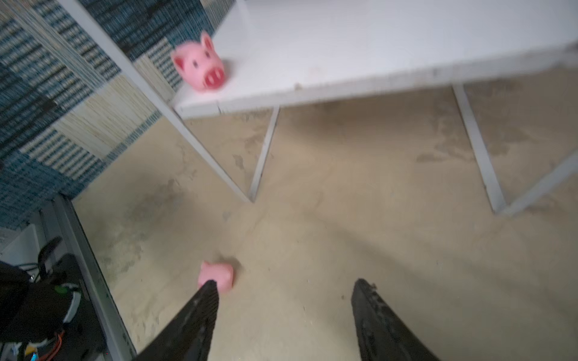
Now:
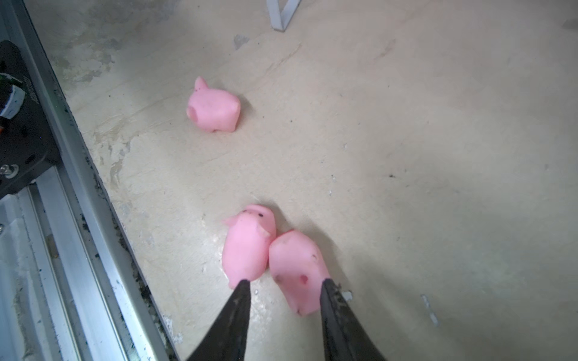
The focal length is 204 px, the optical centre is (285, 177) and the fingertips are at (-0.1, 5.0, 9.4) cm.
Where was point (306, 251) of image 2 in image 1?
out of view
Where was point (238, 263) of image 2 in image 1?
out of view
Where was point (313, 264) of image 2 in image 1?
out of view
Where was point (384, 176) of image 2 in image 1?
[338, 298]
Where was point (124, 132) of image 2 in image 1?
[154, 308]
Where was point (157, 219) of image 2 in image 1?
out of view
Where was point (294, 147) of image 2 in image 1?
[274, 290]
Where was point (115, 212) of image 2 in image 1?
out of view
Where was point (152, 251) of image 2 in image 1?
out of view
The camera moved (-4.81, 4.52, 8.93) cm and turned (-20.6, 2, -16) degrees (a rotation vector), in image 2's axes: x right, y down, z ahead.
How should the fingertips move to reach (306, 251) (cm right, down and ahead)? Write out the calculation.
Same point in image 1: out of view, so can't triangulate
Depth by eye ~ 11.7 cm
Right of the camera ~ 1.2 cm
Down from the camera ~ 4.0 cm
From the fingertips = (right, down, depth) - fingertips = (1.2, 4.0, 11.7) - (-0.1, 5.0, 9.4) = (1.3, -1.0, 2.3) cm
Between the fingers? no
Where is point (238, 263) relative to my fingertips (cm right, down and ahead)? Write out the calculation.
Same point in image 1: out of view, so can't triangulate
Depth by eye ~ 12.1 cm
Right of the camera ~ -2.8 cm
Down from the camera ~ 4.8 cm
From the fingertips = (right, down, depth) - fingertips = (-2.8, 4.8, 12.1) - (-0.1, 5.0, 9.4) = (-2.7, -0.2, 2.7) cm
Between the fingers? no
